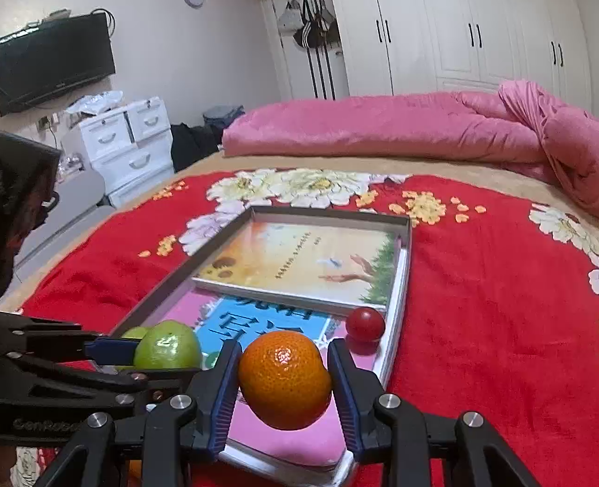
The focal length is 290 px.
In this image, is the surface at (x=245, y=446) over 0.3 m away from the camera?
No
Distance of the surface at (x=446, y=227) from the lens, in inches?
13.0 in
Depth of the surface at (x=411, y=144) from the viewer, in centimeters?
61.4 cm
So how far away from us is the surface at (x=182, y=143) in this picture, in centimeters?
153.9 cm
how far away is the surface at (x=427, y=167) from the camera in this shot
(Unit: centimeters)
57.2 cm
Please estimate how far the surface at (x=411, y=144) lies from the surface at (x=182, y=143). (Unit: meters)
1.377 m
